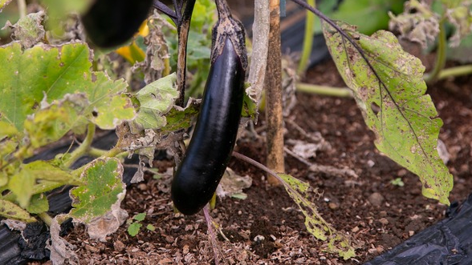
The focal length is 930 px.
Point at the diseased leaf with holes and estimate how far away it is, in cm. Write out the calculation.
Pixel: (393, 104)
Edges: (350, 30), (448, 203)
Apparent span = sqrt((448 - 350)^2 + (203 - 30)^2) = 199 px
True span: about 20.0 cm
Distance from the camera = focal length * true span / apparent span = 930 * 20.0 / 199 = 93.5 cm
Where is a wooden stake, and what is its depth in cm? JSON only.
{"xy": [274, 68], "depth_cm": 98.7}
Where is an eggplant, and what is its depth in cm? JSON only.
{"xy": [213, 116], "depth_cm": 86.2}
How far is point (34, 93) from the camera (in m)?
0.862
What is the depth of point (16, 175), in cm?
78.0
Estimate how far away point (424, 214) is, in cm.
105.2
